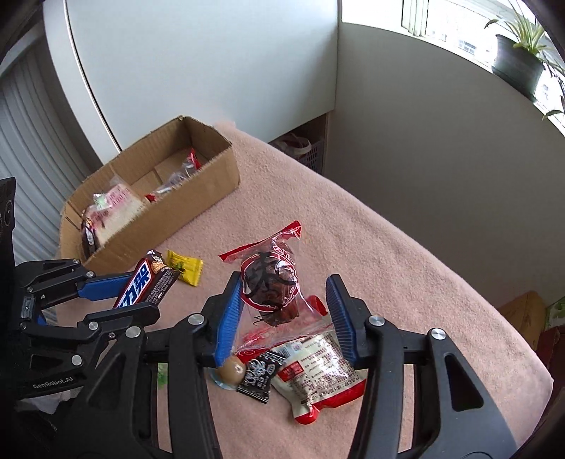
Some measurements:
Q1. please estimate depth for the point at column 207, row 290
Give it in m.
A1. The distance between the lens and the point at column 207, row 290 is 0.197m.

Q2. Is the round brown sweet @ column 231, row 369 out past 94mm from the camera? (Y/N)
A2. Y.

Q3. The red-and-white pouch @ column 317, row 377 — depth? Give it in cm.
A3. In this image, the depth of the red-and-white pouch @ column 317, row 377 is roughly 13.6cm.

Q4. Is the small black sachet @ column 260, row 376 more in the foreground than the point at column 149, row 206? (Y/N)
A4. Y.

